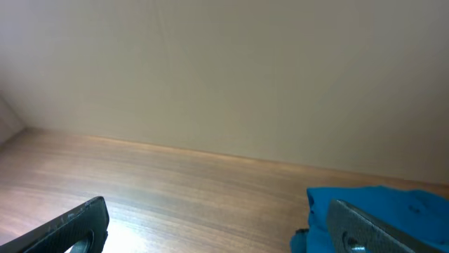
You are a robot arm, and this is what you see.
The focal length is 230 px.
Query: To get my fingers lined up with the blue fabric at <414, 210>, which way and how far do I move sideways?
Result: 11.5 inches to the right
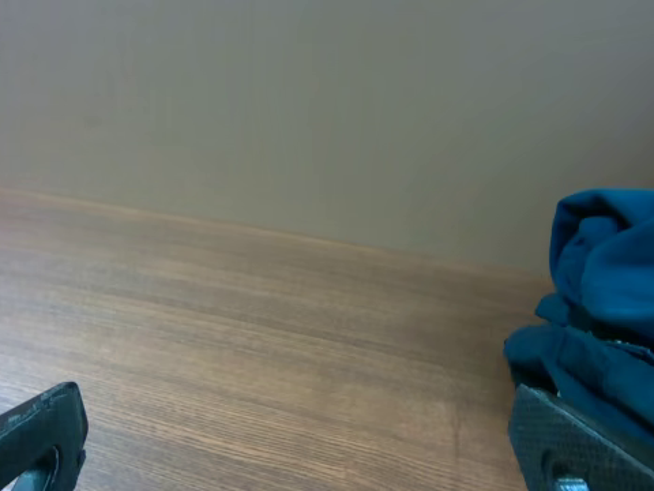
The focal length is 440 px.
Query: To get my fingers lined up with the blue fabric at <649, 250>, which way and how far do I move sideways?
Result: 8.6 inches to the right
